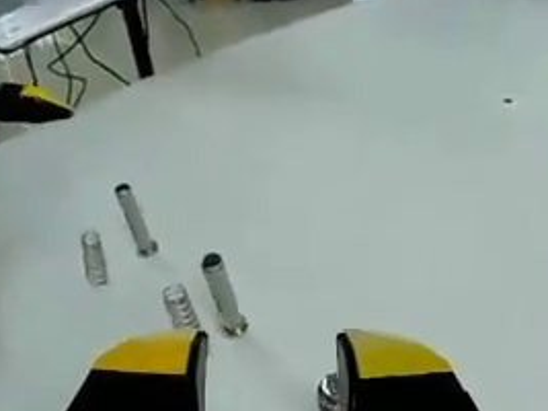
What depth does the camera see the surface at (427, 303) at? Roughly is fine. That's 10 in.
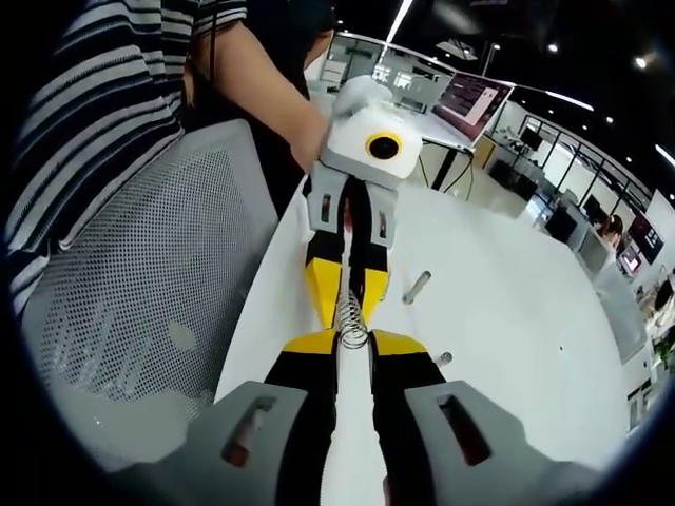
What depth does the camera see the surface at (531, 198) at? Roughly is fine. That's 138 in.
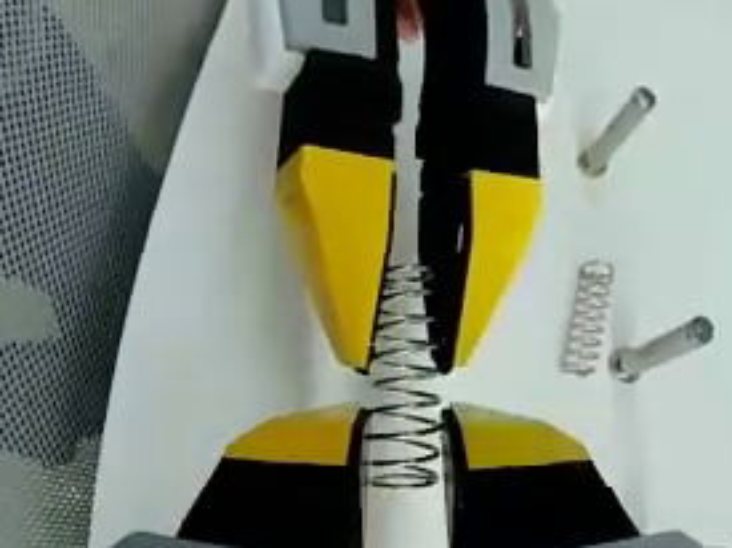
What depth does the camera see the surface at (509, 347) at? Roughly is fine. That's 9 in.
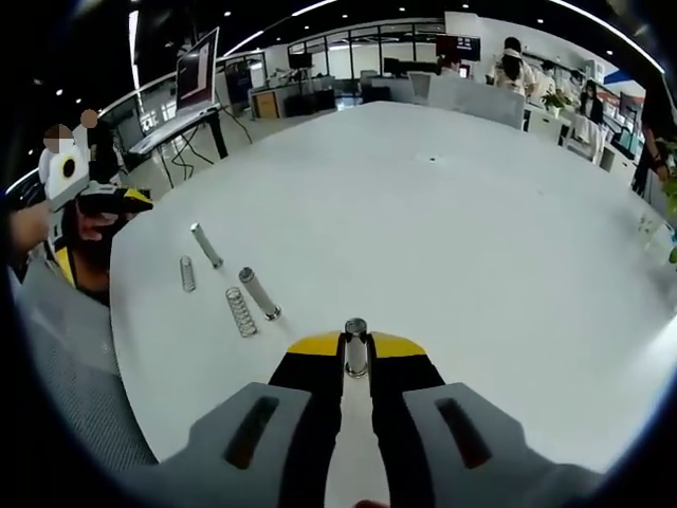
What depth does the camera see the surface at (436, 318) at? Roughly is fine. That's 7 in.
